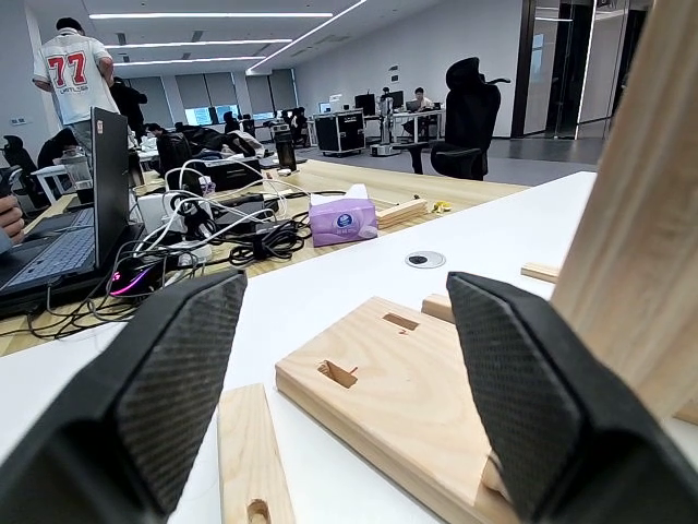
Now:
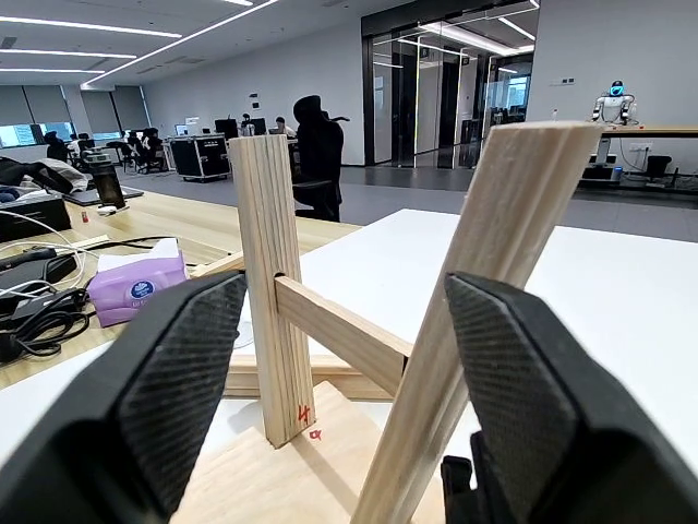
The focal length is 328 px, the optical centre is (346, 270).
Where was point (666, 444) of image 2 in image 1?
on the gripper
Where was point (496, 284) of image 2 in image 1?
on the gripper
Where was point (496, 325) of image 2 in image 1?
on the gripper
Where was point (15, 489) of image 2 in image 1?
on the gripper
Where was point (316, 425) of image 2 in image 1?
hidden
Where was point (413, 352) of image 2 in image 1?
out of view
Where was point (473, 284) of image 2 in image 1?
on the gripper
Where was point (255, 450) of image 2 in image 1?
hidden
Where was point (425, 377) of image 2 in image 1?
out of view
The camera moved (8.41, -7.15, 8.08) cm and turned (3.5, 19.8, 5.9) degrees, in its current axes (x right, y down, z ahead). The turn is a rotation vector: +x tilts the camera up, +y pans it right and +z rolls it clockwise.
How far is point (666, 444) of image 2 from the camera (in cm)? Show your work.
In image 1: it moves with the camera, so can't triangulate
Depth ≈ 4.3 cm
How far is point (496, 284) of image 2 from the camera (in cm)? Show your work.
In image 1: it moves with the camera, so can't triangulate
Depth ≈ 7.8 cm
